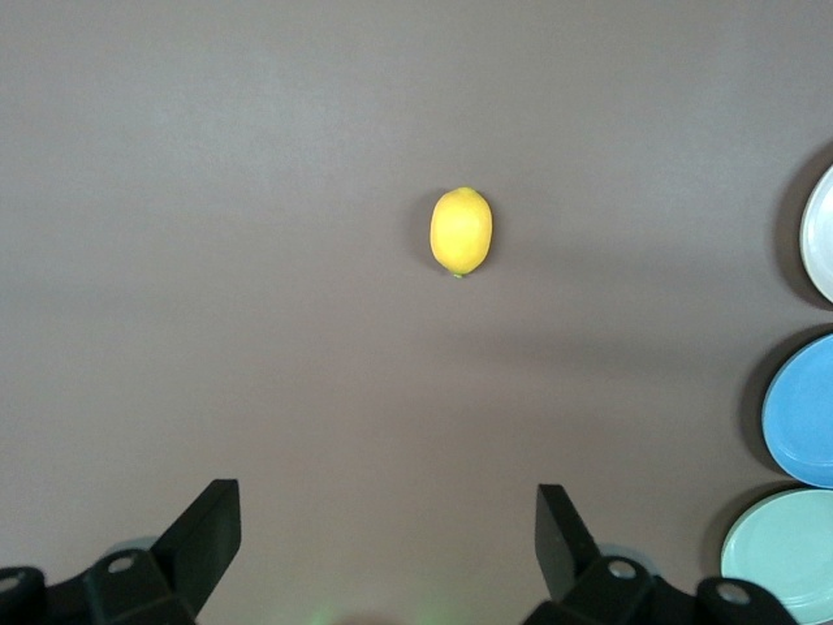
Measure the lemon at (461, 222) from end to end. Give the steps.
Real size ≈ 8.9 cm
Edges: (461, 188), (461, 276)
Size in pixels = 276 − 188 = 88 px
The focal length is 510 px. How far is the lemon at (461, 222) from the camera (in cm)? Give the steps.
Distance from the camera = focal length × real size ÷ size in pixels = 510 × 8.9 ÷ 88 = 51.6 cm
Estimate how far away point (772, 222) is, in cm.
53.9
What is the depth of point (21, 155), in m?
0.541
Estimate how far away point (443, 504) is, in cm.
63.3
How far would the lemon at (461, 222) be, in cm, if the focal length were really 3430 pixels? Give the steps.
Distance from the camera = focal length × real size ÷ size in pixels = 3430 × 8.9 ÷ 88 = 346.9 cm
